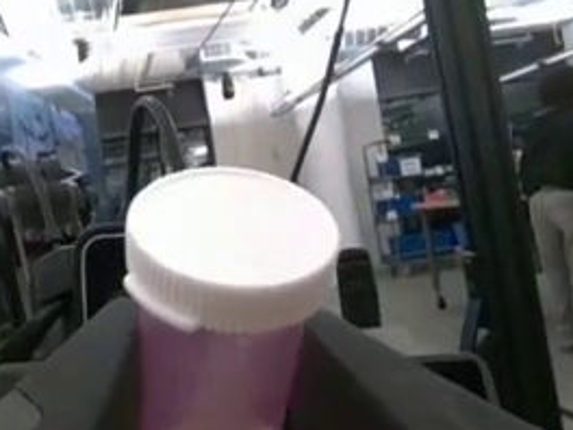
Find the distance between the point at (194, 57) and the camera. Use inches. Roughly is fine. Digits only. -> 228
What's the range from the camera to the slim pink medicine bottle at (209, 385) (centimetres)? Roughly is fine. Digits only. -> 9
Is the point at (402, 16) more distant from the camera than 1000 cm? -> no
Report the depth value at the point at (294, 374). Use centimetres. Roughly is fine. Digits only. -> 10
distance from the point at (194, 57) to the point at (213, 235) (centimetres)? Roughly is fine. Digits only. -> 590
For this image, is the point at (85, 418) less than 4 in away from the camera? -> yes
